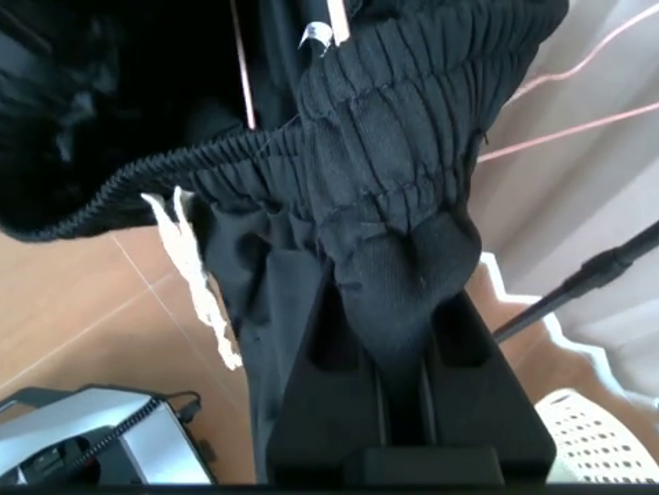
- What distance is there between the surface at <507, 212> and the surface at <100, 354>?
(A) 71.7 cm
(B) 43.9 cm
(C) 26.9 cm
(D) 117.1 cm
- D
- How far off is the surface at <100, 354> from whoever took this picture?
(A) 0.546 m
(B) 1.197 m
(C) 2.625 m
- B
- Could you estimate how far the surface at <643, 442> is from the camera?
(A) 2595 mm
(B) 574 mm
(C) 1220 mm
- C
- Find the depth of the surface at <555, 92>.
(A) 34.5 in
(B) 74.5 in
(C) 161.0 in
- A
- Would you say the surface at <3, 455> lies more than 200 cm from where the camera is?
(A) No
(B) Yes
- A
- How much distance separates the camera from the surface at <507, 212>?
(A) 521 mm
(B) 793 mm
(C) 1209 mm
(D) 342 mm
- C
